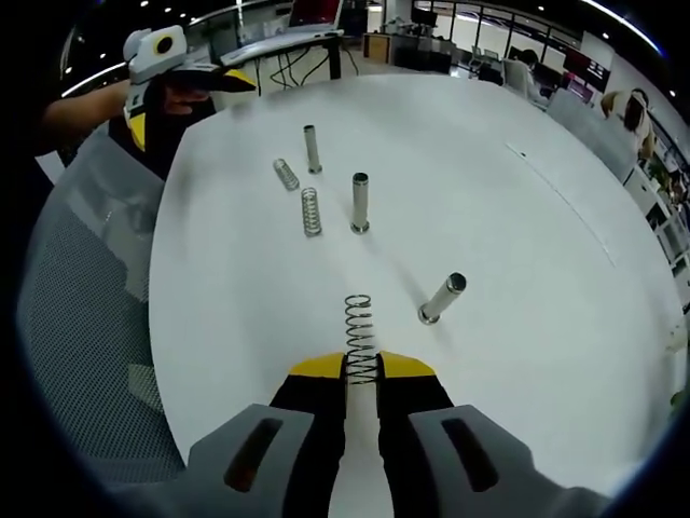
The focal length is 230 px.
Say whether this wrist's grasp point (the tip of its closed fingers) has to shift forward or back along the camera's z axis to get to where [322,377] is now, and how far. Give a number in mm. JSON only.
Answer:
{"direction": "back", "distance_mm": 42}

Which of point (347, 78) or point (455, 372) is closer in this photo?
point (455, 372)

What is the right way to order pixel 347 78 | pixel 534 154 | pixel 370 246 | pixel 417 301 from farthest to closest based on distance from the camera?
pixel 347 78 → pixel 534 154 → pixel 370 246 → pixel 417 301

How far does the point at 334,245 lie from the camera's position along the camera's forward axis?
0.197 m

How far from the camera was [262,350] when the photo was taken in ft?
0.483

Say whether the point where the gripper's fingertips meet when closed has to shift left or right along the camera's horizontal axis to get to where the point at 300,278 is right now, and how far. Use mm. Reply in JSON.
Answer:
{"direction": "left", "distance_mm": 48}

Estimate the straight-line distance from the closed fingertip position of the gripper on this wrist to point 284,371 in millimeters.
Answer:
59

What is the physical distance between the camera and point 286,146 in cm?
29.3

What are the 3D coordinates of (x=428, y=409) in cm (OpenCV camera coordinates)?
(2.5, 5.3, 6.2)

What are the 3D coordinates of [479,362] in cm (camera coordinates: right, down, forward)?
(9.4, 8.2, 13.9)

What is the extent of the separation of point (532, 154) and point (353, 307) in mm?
443

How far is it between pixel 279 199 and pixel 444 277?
0.181 meters

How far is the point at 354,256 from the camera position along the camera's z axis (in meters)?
0.191

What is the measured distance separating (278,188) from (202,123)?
0.422m

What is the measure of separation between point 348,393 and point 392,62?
207.00 inches

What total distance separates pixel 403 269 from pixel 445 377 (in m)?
0.092

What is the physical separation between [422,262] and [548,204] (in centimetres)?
24.1

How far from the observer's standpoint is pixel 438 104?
407mm

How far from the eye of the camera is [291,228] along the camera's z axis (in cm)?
20.8

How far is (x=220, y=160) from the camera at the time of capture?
287mm

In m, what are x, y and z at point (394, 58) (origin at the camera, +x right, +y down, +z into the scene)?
(0.807, -3.990, 3.372)

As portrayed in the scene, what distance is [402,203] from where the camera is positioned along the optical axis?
0.737ft

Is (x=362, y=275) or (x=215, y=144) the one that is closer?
(x=362, y=275)

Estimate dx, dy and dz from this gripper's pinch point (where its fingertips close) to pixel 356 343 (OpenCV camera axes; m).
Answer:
(-0.003, 0.002, 0.027)

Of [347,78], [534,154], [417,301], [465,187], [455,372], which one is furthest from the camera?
[347,78]

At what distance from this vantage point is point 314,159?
23.9cm

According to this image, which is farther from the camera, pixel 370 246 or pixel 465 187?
pixel 465 187
